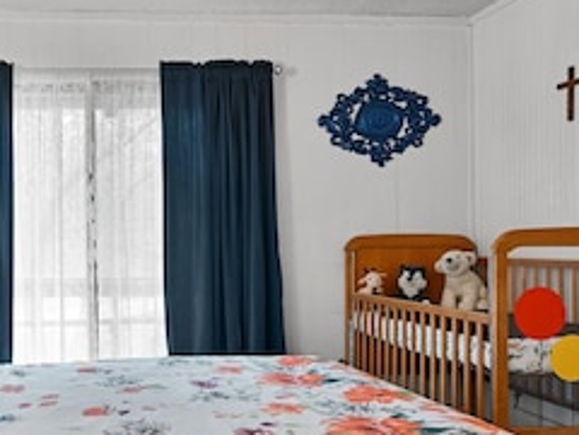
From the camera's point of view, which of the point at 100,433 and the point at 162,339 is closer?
the point at 100,433

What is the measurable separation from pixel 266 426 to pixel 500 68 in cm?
313

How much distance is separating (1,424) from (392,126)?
324cm

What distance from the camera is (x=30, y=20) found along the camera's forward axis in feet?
12.4

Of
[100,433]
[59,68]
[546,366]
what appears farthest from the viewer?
[59,68]

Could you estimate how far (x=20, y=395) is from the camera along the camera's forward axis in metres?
2.20

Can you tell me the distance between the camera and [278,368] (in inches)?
113

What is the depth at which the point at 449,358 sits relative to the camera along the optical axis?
10.4 ft

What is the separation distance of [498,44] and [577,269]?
1431 millimetres

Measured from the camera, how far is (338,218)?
172 inches

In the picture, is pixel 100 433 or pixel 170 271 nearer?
pixel 100 433

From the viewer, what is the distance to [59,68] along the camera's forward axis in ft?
12.5

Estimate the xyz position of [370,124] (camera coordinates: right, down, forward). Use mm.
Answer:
(431, -548, 4461)

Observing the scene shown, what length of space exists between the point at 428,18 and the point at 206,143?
159 centimetres

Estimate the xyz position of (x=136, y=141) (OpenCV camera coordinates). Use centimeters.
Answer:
(-92, -45, 398)

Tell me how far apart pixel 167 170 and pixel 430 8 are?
1809mm

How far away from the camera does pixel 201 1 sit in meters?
3.90

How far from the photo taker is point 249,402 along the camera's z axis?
7.36ft

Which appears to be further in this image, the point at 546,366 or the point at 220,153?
the point at 220,153

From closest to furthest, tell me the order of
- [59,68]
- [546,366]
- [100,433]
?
[100,433], [546,366], [59,68]

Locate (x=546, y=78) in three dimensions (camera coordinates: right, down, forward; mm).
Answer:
(1271, -707, 4125)

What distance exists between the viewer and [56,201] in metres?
3.79

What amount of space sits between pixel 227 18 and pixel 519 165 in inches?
72.7
